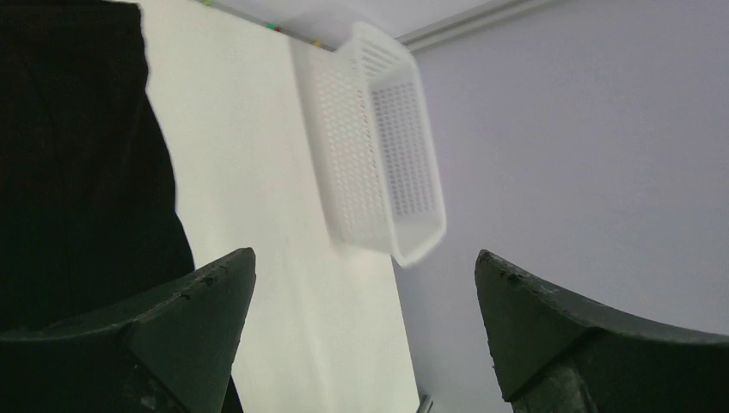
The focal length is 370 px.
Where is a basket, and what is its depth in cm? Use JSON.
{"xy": [386, 208], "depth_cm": 52.2}
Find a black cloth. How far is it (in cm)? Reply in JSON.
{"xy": [94, 245], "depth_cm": 28.3}
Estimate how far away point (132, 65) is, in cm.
32.9
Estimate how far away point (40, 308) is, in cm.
24.8
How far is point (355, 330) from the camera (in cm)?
57.9
